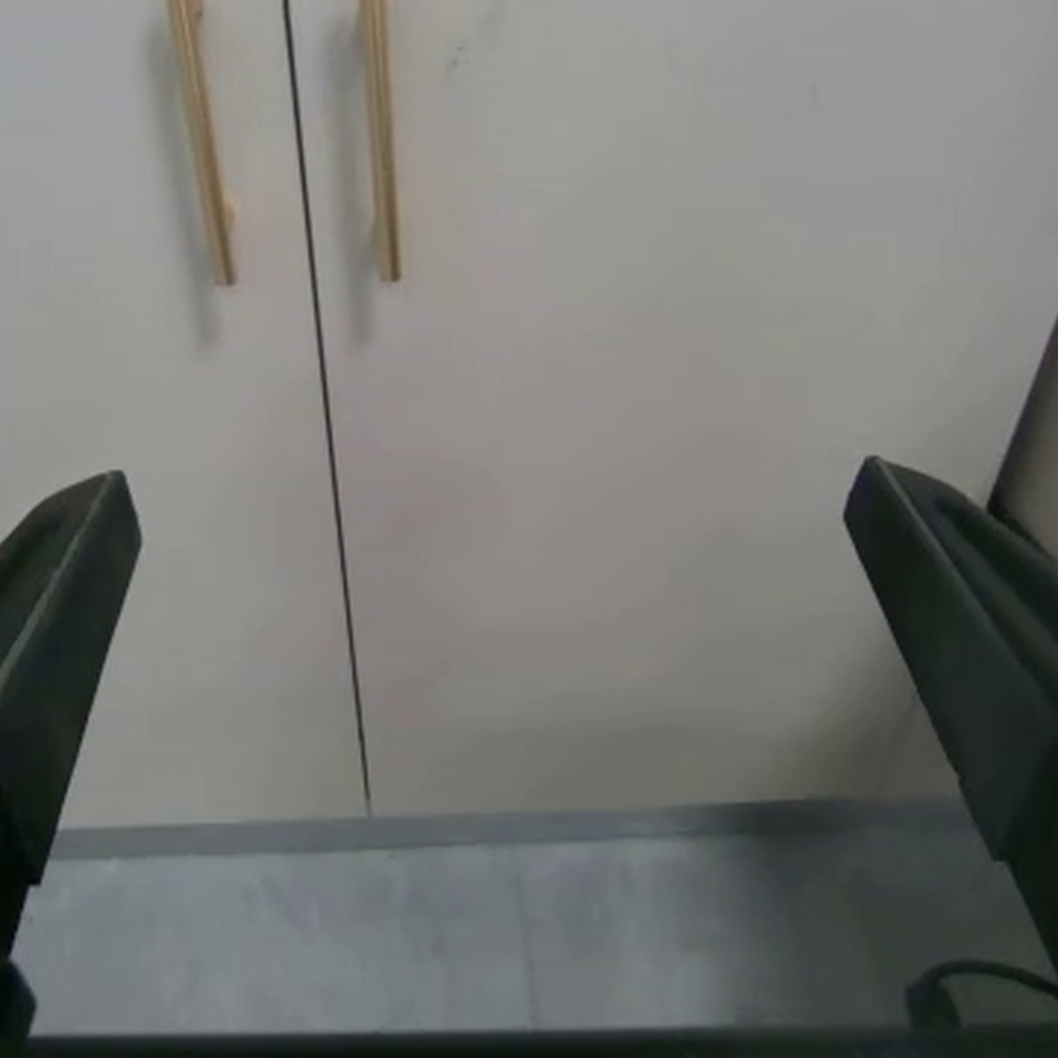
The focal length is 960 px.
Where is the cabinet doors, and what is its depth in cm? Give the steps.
Pixel: (603, 439)
Edges: (333, 405), (1021, 405)
Size in pixels = 1021 − 333 = 688 px
True size ≈ 39.9 cm
Depth = focal length × true size / size in pixels = 960 × 39.9 / 688 = 55.7 cm
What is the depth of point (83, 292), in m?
0.487
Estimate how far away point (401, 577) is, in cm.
61.7
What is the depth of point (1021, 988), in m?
0.751
